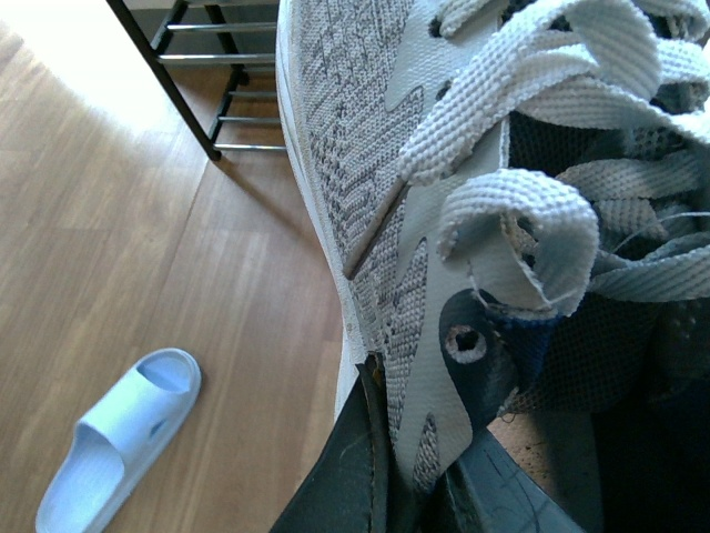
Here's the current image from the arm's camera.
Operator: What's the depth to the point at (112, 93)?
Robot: Around 85.4 centimeters.
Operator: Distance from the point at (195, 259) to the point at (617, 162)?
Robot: Around 63.4 centimeters.
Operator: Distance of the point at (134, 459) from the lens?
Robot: Around 52.1 centimeters.
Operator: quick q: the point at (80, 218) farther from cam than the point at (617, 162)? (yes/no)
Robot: Yes.
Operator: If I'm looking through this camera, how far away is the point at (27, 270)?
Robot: Around 67.7 centimeters.
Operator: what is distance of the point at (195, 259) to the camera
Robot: Around 65.0 centimeters.
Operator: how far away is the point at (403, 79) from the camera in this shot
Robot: Around 8.7 centimeters.
